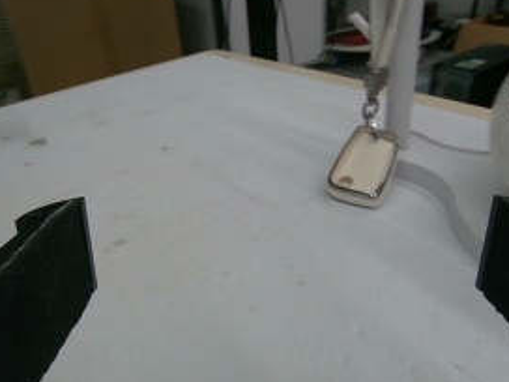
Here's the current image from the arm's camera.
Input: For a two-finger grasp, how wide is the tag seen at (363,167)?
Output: Roughly 41 millimeters.
